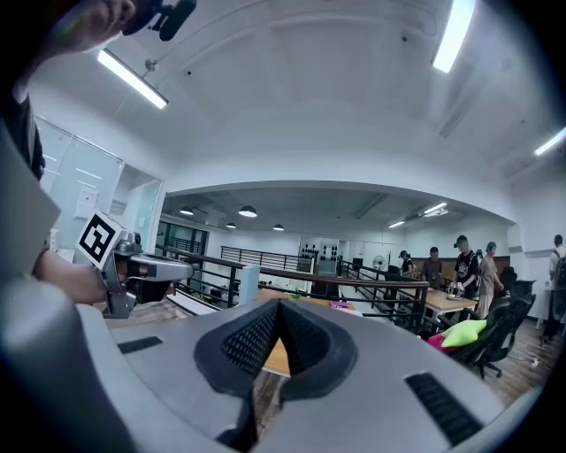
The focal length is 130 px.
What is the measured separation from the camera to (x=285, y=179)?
65.62 inches

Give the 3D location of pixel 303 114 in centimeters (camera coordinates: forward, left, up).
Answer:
(178.4, -35.1, 196.1)

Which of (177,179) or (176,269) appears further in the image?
(177,179)

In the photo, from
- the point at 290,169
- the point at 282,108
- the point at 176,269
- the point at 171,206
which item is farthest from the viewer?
the point at 171,206

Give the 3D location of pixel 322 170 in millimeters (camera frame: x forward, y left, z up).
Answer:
(1573, -506, 790)

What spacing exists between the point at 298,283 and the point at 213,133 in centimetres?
706.5

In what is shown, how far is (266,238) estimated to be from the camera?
7.464 m

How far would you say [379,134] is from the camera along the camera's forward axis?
1473mm

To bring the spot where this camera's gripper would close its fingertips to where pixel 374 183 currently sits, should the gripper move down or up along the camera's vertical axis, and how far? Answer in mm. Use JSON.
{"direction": "up", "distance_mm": 646}

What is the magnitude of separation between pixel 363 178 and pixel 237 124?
2396mm

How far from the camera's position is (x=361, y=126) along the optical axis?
1558mm

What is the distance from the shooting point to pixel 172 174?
7.598 ft

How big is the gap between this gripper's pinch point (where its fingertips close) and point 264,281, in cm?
762.7

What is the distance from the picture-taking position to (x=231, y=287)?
5.850 ft

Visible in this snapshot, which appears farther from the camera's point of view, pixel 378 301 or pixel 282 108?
pixel 282 108

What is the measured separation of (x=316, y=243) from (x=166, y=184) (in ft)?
24.186

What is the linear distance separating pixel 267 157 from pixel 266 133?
0.551 m

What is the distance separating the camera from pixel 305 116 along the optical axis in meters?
1.776

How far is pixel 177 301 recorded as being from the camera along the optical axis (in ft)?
5.968

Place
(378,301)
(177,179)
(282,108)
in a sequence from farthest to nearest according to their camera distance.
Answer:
(177,179) > (282,108) > (378,301)

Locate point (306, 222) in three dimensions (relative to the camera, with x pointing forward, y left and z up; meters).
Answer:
(6.588, -1.189, 0.487)

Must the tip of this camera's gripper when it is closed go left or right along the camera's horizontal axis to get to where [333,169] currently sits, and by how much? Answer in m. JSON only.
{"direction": "right", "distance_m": 0.655}

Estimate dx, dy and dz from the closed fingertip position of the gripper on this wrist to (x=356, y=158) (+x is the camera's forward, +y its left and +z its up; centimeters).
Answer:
(139.0, -98.4, 102.2)

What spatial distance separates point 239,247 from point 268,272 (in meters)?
6.555

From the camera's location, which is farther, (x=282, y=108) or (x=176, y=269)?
(x=282, y=108)

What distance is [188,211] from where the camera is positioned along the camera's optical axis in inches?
165.04

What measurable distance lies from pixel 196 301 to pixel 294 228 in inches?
211.52
